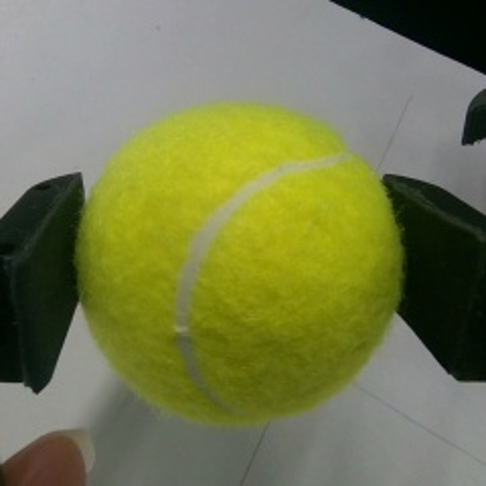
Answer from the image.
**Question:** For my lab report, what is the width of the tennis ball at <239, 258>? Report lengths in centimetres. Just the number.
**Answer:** 6.6

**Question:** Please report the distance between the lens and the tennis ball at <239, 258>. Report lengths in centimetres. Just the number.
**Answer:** 7.6

